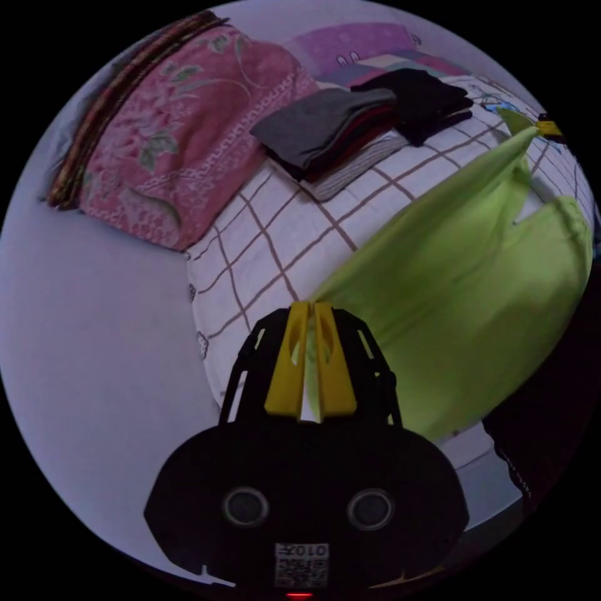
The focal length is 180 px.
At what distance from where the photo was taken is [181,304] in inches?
21.88

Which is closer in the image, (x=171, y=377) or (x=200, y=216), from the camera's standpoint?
(x=171, y=377)

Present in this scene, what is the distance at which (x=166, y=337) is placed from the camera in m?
0.445

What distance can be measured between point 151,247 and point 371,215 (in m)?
0.800

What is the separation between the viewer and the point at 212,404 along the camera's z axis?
0.453m

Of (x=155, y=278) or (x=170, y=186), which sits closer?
(x=170, y=186)

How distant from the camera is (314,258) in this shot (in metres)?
0.408

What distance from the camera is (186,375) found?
43.8cm

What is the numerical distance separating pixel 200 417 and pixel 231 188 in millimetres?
777

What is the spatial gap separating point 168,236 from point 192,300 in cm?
28.3

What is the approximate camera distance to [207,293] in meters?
0.609

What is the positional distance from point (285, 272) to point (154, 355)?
450mm

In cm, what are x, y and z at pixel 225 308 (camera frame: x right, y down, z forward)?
(-26.5, 0.4, 55.4)

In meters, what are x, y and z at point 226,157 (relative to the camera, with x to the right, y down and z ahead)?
(-0.252, -0.489, 0.414)

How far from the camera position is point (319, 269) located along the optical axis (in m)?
0.396

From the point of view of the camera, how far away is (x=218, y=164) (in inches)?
16.67

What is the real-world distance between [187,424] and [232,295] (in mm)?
423

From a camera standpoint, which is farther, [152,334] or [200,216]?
[200,216]

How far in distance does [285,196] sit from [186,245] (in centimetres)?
49.8

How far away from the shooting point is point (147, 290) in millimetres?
453

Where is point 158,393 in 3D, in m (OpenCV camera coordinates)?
(-0.389, 0.231, 0.334)
